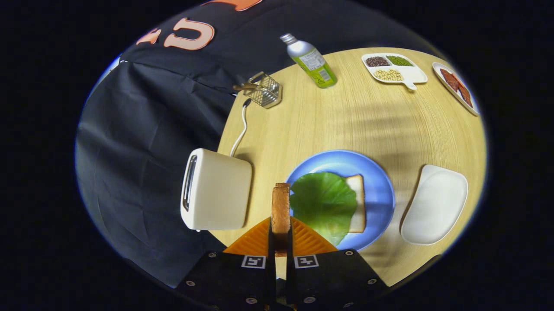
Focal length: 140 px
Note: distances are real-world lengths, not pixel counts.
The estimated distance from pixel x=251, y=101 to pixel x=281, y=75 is 18.3cm.
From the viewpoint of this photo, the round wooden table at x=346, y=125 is 25.8cm away.
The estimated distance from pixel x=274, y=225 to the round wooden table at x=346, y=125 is 24.9cm.
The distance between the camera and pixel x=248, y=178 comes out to 37.1cm.
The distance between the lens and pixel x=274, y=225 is 11.2cm.
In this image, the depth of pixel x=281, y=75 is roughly 47.7cm.
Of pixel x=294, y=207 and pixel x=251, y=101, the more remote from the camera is pixel x=251, y=101.
